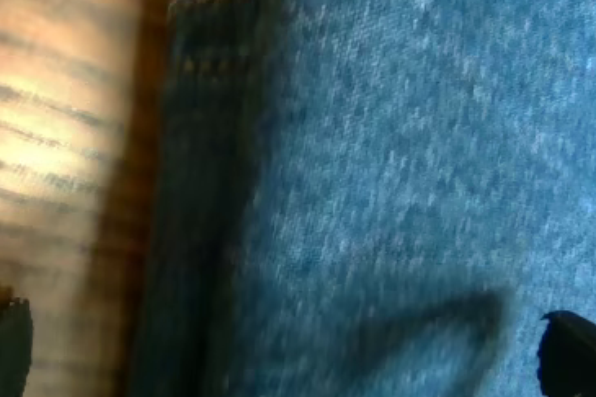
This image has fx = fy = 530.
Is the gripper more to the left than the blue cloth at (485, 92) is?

yes

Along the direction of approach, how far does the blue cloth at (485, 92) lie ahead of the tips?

0.9 centimeters

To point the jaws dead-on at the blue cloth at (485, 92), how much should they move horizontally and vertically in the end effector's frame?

right by 3.3 centimeters, up by 4.2 centimeters

